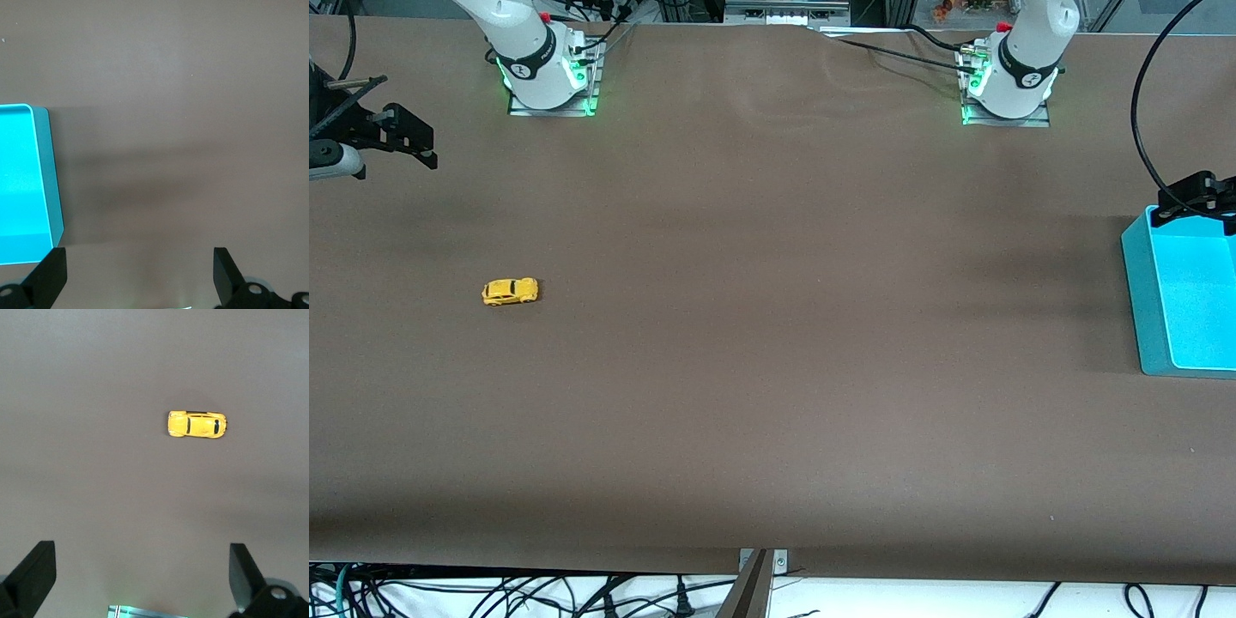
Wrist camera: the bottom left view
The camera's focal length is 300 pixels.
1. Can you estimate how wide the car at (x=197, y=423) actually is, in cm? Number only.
4.2
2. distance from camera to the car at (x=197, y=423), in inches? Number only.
20.6
